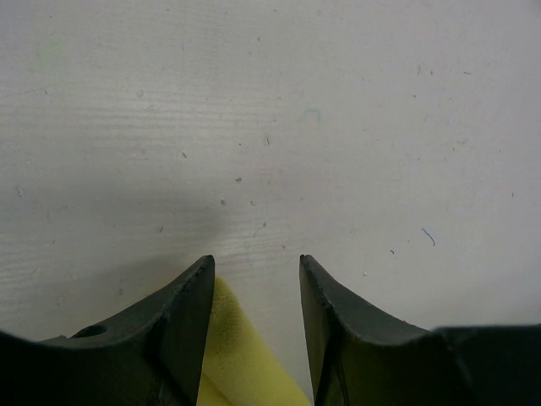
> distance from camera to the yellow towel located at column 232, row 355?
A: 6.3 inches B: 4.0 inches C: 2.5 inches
A: 6.3 inches
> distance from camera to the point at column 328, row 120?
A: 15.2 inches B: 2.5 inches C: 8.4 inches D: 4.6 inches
C: 8.4 inches
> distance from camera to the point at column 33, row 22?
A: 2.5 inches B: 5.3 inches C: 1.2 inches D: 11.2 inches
B: 5.3 inches
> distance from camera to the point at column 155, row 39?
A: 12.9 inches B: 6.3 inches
B: 6.3 inches
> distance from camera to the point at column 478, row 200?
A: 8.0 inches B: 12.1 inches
B: 12.1 inches
